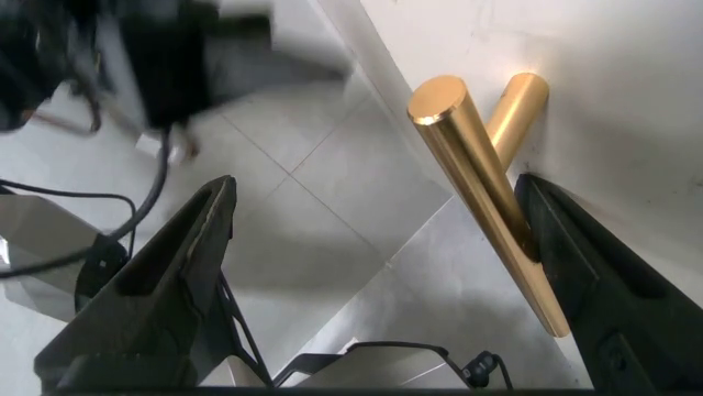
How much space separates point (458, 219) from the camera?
83.3 cm

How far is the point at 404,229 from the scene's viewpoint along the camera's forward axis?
847mm

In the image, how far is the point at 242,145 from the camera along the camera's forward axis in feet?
1.962

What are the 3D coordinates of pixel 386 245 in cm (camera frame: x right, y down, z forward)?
(8.5, 11.9, 85.8)

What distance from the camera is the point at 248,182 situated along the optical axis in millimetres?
640

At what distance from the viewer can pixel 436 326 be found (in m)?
0.763

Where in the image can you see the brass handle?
(482, 165)

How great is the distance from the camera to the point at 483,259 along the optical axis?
759mm

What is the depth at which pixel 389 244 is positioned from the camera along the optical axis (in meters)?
0.859

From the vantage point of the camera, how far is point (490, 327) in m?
0.691

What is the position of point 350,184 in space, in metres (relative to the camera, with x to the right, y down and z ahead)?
(0.001, -0.024, 0.710)
